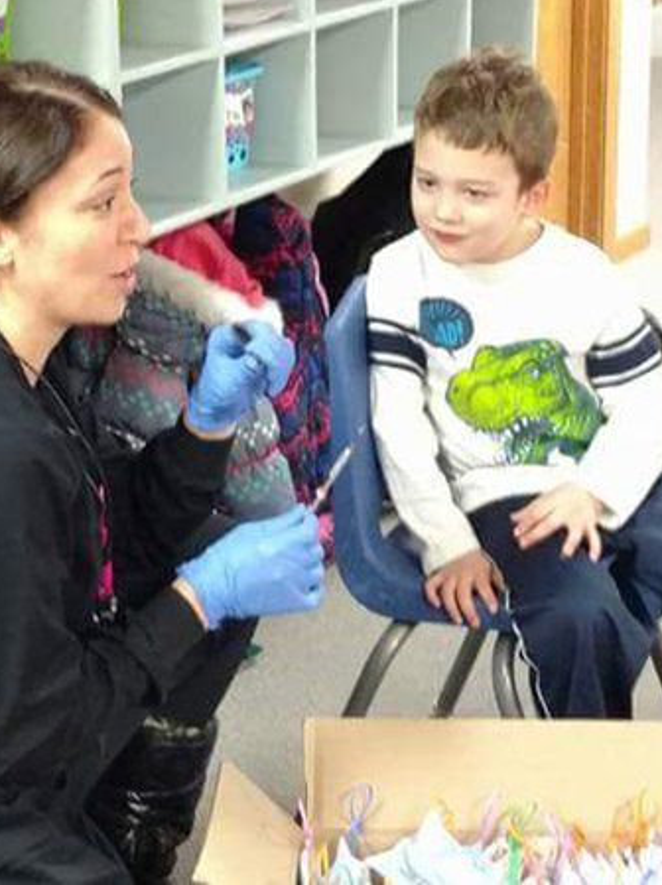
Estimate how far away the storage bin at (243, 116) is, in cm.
308.6
